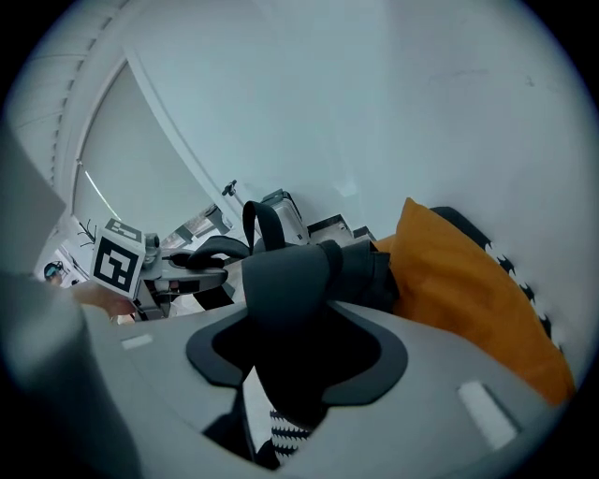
- Camera distance of the spot at pixel (323, 124)?
- 81.8 cm
- From the camera, how far is the spot at pixel (387, 248)?
- 39.8 cm
- Which is nearer to the camera, would you say: the spot at pixel (372, 148) or the spot at pixel (343, 178)?
- The spot at pixel (372, 148)
